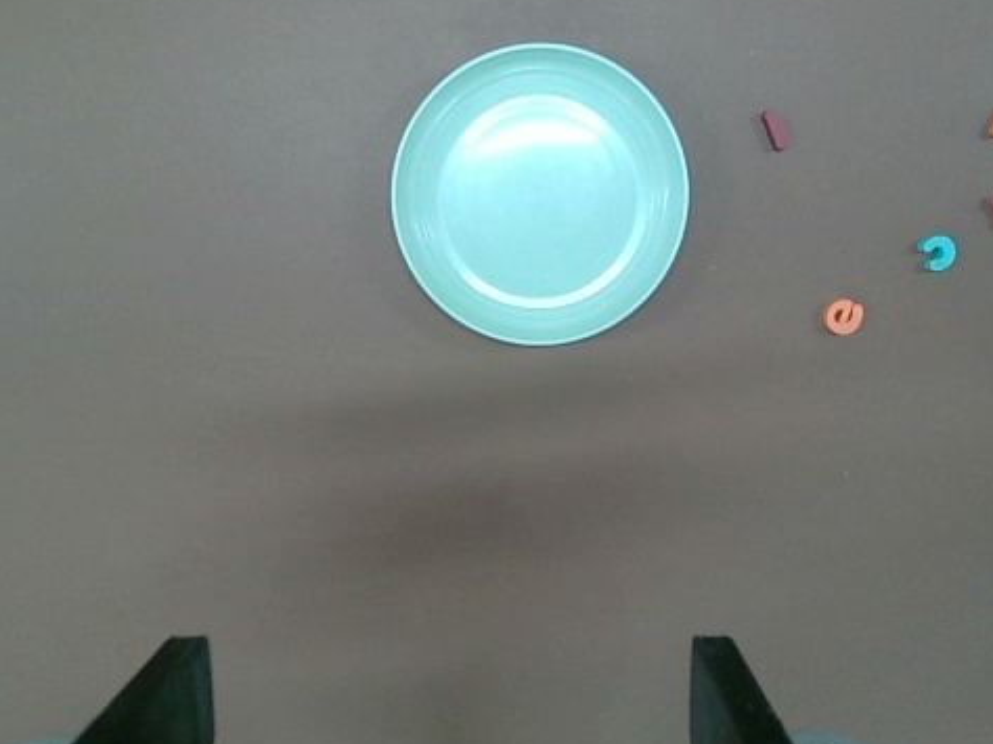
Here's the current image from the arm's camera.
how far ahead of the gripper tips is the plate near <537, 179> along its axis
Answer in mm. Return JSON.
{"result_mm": 404}
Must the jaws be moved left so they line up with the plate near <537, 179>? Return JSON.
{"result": false}
